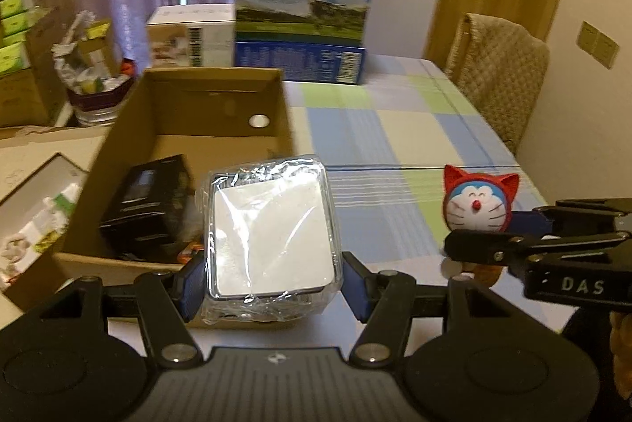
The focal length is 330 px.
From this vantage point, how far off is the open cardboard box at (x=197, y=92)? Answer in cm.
48.7cm

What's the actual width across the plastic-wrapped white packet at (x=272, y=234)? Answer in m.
0.059m

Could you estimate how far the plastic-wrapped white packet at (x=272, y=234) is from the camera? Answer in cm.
14.4cm

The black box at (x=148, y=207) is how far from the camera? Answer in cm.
32.8cm

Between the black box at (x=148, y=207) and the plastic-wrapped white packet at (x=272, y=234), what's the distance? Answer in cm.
22.7cm

